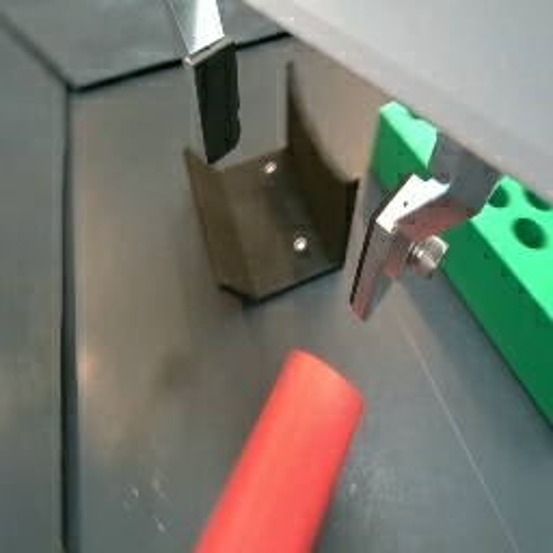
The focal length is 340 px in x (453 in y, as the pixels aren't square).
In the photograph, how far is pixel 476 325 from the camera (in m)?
0.256

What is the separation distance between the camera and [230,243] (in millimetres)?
276

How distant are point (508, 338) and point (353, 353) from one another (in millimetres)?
107

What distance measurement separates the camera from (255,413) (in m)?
0.234

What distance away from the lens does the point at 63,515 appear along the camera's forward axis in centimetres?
21.0

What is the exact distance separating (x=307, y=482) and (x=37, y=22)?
47.3cm

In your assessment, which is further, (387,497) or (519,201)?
(519,201)

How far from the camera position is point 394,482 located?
0.693ft

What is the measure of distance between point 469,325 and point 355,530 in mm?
145

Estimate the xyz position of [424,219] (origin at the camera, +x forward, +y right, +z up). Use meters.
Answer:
(0.101, 0.046, 0.013)

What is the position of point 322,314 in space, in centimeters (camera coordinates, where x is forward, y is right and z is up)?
(26.5, 4.1, -2.2)

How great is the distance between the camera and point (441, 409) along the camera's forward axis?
230 mm

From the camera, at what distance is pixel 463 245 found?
25.0 cm

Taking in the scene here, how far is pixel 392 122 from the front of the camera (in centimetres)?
28.8

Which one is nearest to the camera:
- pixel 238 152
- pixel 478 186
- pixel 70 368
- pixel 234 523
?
pixel 478 186

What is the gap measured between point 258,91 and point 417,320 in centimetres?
26.8

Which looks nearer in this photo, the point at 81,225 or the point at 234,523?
the point at 234,523

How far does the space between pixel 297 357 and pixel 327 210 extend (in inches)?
3.91

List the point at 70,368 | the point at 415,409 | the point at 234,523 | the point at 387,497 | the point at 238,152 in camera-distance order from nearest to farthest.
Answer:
the point at 234,523
the point at 387,497
the point at 415,409
the point at 70,368
the point at 238,152

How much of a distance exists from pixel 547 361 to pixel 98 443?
29.7cm

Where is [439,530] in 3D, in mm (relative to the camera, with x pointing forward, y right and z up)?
(199, 101, -114)

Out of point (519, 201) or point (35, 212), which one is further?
point (35, 212)

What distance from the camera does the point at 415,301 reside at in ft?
0.877
